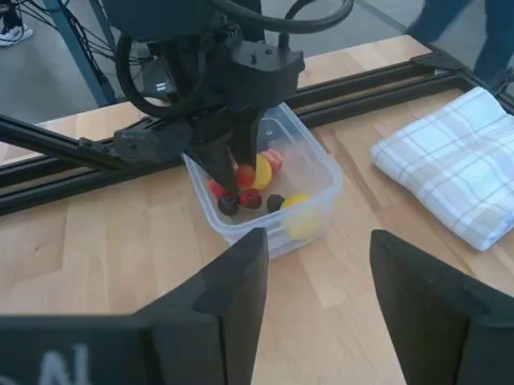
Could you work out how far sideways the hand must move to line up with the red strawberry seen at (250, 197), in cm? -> 5.8 left
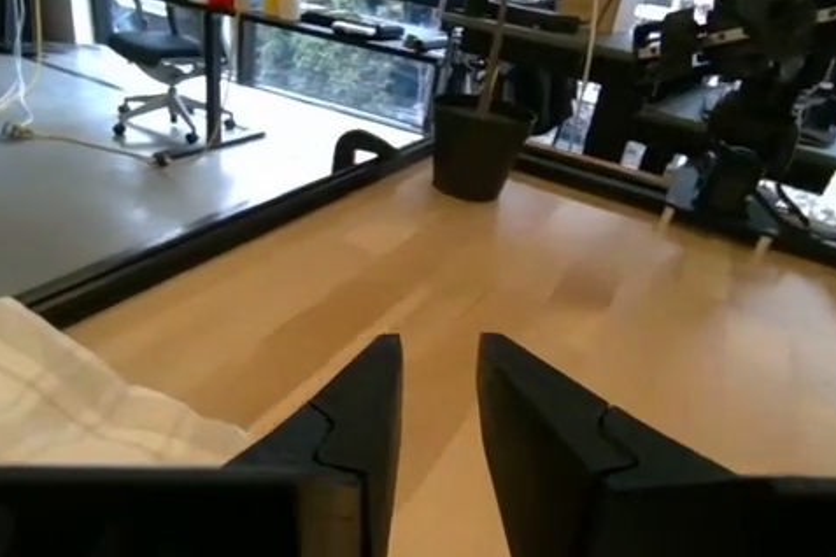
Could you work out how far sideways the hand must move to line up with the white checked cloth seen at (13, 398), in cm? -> 17.7 left
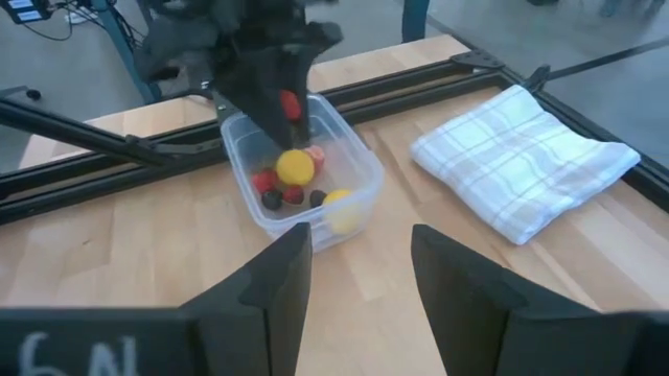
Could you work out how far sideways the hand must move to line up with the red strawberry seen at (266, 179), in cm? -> 9.2 left
